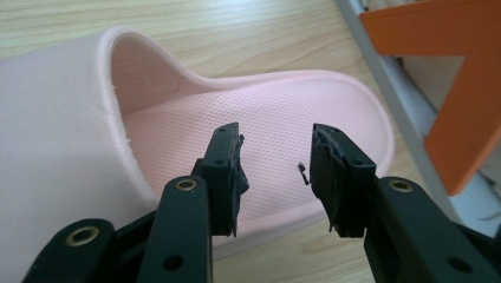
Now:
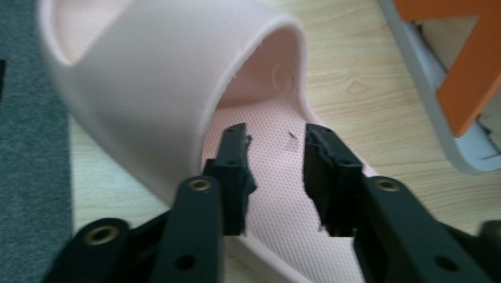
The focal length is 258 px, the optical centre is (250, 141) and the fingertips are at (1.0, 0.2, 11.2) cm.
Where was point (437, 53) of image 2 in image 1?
[424, 91]
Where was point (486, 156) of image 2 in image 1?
[488, 215]
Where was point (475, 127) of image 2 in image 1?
[477, 179]
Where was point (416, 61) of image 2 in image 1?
[398, 102]
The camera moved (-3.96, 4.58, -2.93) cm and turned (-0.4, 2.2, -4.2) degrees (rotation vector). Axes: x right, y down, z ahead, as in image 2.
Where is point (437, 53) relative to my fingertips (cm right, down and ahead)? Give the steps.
Match in image 1: (424, 91)
Lens distortion: small
Corrected for the turn = (424, 91) rotated by (0.4, -2.2, 4.2) degrees = (413, 103)
Shift in y = 103 - 53 = 50 px
Pixels from centre = 103 - 141 = -38 px
Depth = (focal length × move down - pixels from centre × move ahead) / shift = (258 × 4.58 - (-38) × (-2.93)) / 50 = (1181.64 - 111.34) / 50 = 1070.3 / 50 = 21.4 cm
Right of the camera ≈ 15.7 cm
Down from the camera ≈ -7.4 cm
Offset = (right, down, depth) - fingertips = (15.7, -7.4, 21.4) - (1.0, 0.2, 11.2) = (14.7, -7.6, 10.2) cm
Would closing now pinch that exact spot? no
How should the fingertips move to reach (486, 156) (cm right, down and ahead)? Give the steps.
Match in image 1: (488, 215)
Lens distortion: small
Corrected for the turn = (488, 215) rotated by (0.4, -2.2, 4.2) degrees = (464, 227)
Shift in y = 227 - 156 = 71 px
Pixels from centre = 227 - 141 = 86 px
Depth = (focal length × move down - pixels from centre × move ahead) / shift = (258 × 4.58 - 86 × (-2.93)) / 71 = (1181.64 - (-251.98)) / 71 = 1433.62 / 71 = 20.2 cm
Right of the camera ≈ 18.7 cm
Down from the camera ≈ 1.2 cm
Offset = (right, down, depth) - fingertips = (18.7, 1.2, 20.2) - (1.0, 0.2, 11.2) = (17.7, 1.0, 9.0) cm
Would closing now pinch that exact spot? no
